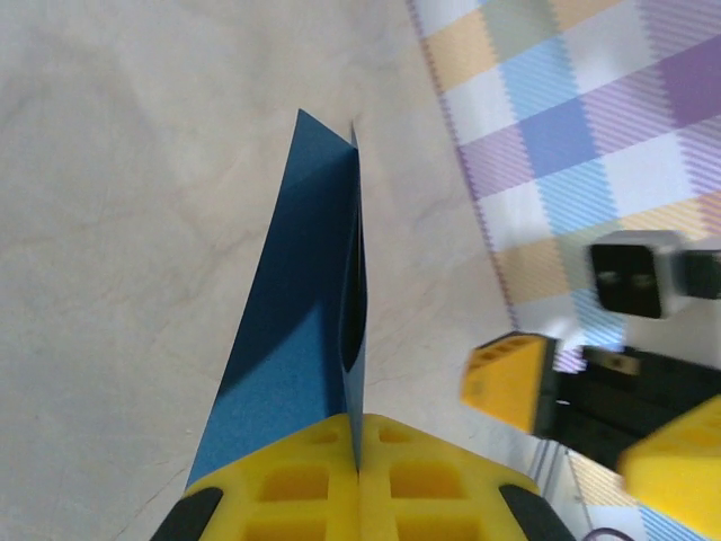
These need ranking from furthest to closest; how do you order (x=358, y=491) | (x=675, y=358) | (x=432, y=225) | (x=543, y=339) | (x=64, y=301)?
1. (x=432, y=225)
2. (x=543, y=339)
3. (x=675, y=358)
4. (x=64, y=301)
5. (x=358, y=491)

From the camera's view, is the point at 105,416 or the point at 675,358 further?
the point at 675,358

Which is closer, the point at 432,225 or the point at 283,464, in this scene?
the point at 283,464

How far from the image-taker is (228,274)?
255 mm

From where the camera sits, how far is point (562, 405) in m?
0.267

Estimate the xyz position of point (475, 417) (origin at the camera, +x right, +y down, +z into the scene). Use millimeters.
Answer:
(130, 155, 471)

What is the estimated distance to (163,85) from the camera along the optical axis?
251 millimetres

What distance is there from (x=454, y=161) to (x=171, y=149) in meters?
0.447

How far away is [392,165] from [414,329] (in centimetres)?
17.2

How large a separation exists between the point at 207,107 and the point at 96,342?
158mm

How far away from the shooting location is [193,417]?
0.710 ft

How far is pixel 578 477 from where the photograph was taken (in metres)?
0.711

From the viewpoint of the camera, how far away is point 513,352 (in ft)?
0.834

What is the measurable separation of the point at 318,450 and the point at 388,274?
0.327 meters

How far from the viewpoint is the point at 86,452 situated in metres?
0.176

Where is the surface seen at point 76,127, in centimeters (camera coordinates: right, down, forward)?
(-13.0, -6.7, 20.5)

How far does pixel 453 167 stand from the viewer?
606 millimetres
